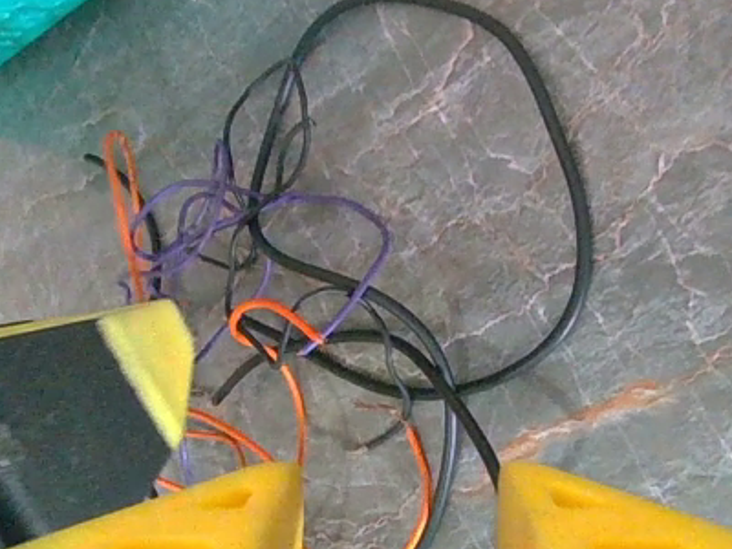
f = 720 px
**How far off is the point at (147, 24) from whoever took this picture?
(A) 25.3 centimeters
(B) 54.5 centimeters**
(A) 25.3 centimeters

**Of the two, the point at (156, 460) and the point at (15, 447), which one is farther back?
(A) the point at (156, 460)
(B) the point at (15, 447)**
(A) the point at (156, 460)

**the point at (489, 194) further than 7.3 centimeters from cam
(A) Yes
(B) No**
(A) Yes

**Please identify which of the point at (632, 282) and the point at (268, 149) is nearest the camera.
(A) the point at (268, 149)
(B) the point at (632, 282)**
(B) the point at (632, 282)

